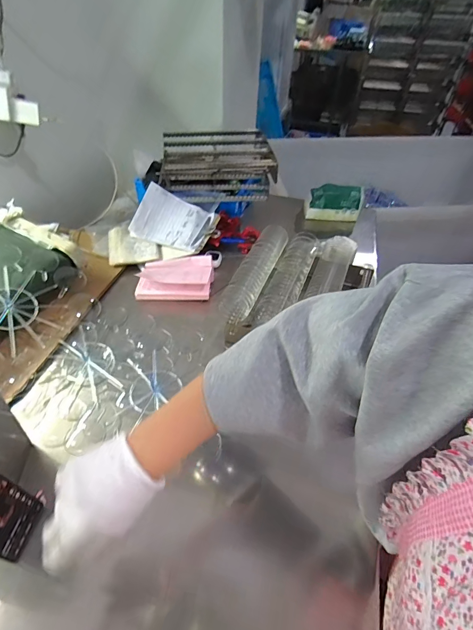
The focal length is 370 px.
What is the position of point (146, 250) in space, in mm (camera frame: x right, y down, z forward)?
(-245, -174, 994)

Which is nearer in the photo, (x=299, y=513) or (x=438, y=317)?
(x=438, y=317)

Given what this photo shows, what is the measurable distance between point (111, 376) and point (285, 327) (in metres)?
0.47

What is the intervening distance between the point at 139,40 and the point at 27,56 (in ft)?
1.23

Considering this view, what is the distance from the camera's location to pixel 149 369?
719 millimetres

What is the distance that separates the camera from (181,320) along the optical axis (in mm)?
821

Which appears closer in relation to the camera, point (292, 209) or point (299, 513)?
point (299, 513)

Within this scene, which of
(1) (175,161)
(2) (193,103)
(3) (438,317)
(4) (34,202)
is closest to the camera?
(3) (438,317)

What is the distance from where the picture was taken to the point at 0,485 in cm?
46.2

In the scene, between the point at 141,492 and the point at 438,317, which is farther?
the point at 141,492

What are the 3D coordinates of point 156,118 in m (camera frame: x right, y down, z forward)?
(-0.313, -0.765, 1.445)

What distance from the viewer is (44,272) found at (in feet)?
2.55

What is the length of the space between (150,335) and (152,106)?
104.4 centimetres

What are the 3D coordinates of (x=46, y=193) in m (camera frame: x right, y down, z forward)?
(-0.605, -0.385, 1.168)

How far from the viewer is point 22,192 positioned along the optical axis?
109.9 centimetres

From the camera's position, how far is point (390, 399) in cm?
27.5

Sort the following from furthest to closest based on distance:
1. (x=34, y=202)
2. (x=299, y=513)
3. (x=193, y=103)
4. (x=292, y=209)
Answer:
(x=193, y=103) > (x=292, y=209) > (x=34, y=202) > (x=299, y=513)

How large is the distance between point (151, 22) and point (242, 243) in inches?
30.67

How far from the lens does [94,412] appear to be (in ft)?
2.17

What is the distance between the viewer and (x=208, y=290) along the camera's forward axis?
874 millimetres

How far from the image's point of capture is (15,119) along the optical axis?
91.2cm

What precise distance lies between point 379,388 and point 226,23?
4.555ft

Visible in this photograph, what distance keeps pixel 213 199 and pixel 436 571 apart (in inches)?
39.08
